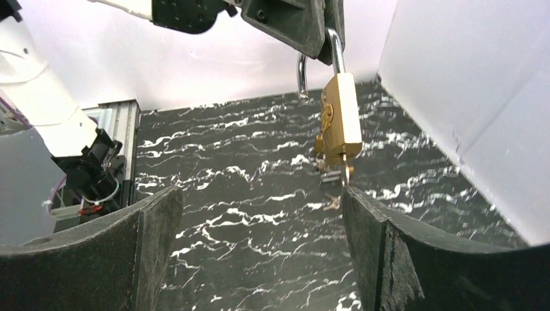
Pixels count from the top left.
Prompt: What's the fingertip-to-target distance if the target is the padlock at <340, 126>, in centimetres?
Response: Roughly 5.4 cm.

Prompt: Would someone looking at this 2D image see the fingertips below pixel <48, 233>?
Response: No.

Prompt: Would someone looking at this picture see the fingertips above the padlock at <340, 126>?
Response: No.

